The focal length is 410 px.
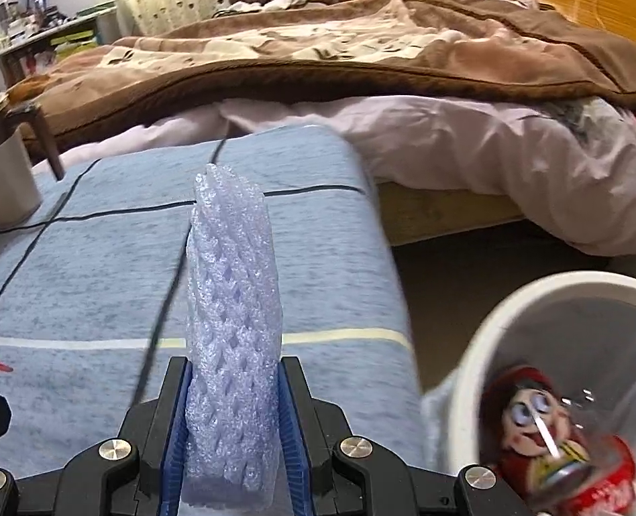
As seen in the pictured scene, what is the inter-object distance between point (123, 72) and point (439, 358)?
882mm

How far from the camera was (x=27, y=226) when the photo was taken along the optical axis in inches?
13.54

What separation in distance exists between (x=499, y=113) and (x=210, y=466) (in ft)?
2.203

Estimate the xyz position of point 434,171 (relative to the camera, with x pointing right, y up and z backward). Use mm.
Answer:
(184, 132, -617)

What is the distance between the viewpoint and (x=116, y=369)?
0.682ft

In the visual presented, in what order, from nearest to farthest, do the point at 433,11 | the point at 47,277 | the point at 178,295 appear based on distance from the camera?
the point at 178,295
the point at 47,277
the point at 433,11

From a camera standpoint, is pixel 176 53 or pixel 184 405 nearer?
pixel 184 405

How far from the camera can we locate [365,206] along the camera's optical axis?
12.94 inches

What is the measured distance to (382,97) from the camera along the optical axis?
0.587 metres

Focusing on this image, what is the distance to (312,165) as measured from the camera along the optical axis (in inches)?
14.77

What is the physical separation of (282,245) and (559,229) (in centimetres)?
65.9

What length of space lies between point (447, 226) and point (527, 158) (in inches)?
7.41

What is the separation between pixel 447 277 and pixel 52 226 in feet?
2.096

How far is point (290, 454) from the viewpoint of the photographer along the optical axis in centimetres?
8.4

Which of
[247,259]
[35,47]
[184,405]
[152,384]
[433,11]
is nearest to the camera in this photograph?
[184,405]

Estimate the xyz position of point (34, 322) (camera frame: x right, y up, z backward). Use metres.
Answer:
(-0.196, -0.046, -0.238)

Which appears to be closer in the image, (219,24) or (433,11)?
(433,11)

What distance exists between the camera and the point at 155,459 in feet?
0.229

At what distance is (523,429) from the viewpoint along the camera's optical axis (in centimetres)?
20.4

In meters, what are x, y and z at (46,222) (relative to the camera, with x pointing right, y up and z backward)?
(-0.264, 0.038, -0.343)

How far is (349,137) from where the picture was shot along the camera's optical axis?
1.873ft

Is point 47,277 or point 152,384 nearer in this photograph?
point 152,384

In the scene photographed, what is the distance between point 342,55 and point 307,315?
0.856 m
